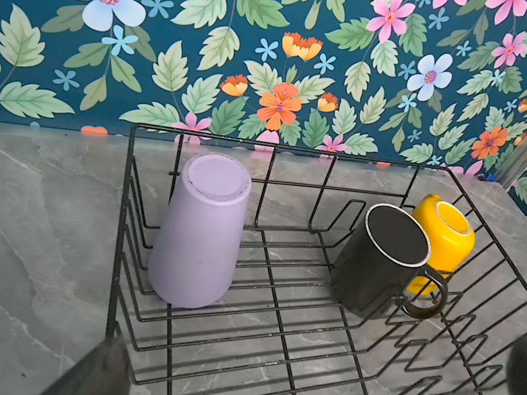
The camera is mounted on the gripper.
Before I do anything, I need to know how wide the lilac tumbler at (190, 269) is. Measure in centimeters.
Approximately 6.8 cm.
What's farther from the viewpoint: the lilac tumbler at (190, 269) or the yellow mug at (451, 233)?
The yellow mug lies farther out.
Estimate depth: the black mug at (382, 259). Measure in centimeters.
I'd estimate 39.1 cm.
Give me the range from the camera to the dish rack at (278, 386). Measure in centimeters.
Close to 37.8 cm.
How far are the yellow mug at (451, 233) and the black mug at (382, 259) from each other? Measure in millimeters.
My estimate is 113 mm.
